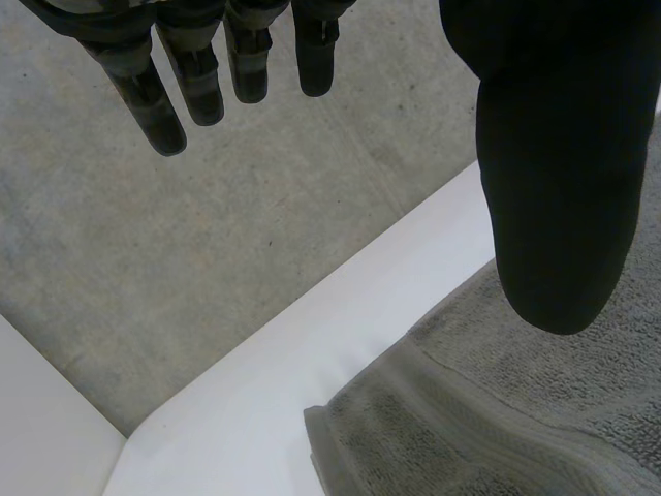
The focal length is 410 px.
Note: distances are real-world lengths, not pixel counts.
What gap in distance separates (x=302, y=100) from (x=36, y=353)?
53.5cm

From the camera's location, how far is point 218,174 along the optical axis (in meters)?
0.62

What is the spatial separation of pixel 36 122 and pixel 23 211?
0.12 m

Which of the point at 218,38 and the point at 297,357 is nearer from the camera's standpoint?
the point at 297,357

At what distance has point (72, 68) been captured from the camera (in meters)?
0.56

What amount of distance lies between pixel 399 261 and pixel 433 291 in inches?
5.07

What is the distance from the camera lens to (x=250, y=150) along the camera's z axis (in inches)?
24.56

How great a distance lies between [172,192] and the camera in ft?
1.98

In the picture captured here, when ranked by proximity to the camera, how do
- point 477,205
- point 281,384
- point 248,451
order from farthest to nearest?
point 477,205 → point 281,384 → point 248,451

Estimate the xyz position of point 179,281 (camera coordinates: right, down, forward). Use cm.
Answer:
(-23.3, 4.6, 62.0)

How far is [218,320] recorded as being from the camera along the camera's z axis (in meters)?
0.64

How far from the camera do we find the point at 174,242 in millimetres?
612

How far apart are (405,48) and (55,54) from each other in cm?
51.6

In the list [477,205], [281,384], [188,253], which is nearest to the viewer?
[281,384]

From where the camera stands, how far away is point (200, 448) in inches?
17.02

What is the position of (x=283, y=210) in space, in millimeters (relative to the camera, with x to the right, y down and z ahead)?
(-76, -65, 646)

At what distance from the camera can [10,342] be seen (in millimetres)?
536

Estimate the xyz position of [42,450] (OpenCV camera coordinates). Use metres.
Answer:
(-0.333, 0.229, 0.463)

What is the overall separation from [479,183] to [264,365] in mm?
399

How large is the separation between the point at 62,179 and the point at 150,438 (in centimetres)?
38.1

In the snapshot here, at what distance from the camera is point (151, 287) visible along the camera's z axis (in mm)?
612

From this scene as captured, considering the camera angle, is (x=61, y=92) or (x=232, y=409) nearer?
(x=232, y=409)

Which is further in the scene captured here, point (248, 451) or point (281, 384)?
point (281, 384)
